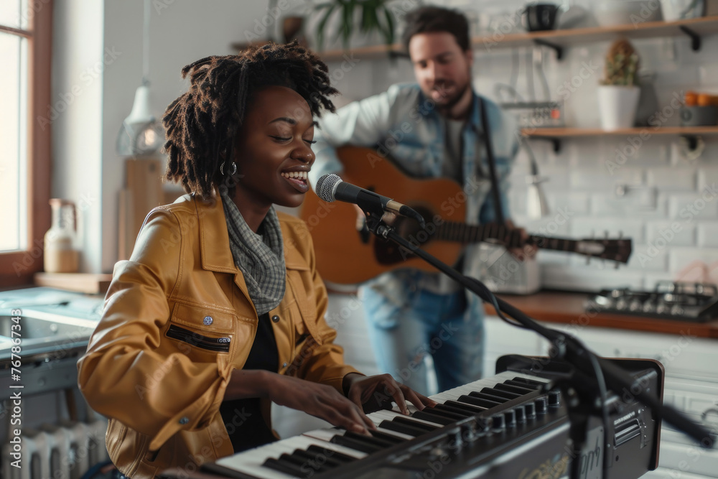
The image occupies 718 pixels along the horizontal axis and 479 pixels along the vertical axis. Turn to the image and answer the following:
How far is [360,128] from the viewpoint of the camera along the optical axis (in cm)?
289

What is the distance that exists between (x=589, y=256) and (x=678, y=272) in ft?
3.20

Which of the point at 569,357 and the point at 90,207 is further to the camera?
the point at 90,207

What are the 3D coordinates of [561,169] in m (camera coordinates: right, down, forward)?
(1.05, -0.37, 3.54)

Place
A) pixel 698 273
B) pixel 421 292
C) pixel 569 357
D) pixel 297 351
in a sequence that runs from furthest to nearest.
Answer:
1. pixel 698 273
2. pixel 421 292
3. pixel 297 351
4. pixel 569 357

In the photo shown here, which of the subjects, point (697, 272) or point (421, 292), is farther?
point (697, 272)

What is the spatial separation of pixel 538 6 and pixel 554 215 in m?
1.05

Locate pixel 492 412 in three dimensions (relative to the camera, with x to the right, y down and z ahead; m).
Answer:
(0.24, 0.31, 1.22)

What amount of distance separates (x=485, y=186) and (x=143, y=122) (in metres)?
1.42

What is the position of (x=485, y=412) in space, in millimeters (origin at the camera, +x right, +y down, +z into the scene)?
(225, 309, 1213)

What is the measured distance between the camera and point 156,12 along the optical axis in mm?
3217

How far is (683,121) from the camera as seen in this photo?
10.2 ft

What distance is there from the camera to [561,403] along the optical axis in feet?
4.16

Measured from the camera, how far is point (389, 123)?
2.81 meters

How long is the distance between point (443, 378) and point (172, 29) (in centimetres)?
211

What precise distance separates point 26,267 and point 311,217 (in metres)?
1.28

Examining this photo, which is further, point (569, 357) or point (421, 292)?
point (421, 292)

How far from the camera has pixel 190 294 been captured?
1356 mm

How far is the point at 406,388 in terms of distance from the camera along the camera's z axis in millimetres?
1373

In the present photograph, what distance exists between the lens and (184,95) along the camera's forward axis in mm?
1564

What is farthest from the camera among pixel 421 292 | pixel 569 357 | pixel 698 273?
pixel 698 273

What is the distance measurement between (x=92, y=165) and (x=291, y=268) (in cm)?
174

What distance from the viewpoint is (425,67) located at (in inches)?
104
